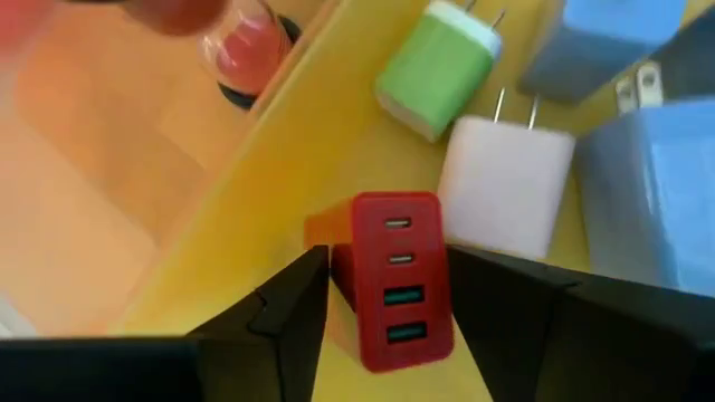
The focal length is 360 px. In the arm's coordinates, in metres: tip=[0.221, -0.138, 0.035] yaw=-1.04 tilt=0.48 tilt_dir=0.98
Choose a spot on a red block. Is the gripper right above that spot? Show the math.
Red block: pixel (381, 229)
Where the gripper would land: (390, 262)
Gap right in the picture ~ 0.000 m
Gap up in the picture ~ 0.009 m
Picture right, in the arm's axes = (cos(yaw), sin(yaw)) = (cos(-1.04), sin(-1.04)) = (0.506, -0.862)
Picture up, in the arm's axes = (-sin(yaw), cos(yaw)) = (0.862, 0.506)
Move = gap right * picture right + gap up * picture up = 0.000 * (0.506, -0.862) + 0.009 * (0.862, 0.506) = (0.008, 0.005) m
New position = tip + move = (0.221, -0.138) + (0.008, 0.005) = (0.229, -0.133) m
Distance to move = sqrt(0.008**2 + 0.005**2) = 0.009 m
Lined up (within 0.02 m)? 0.009 < 0.02, so yes
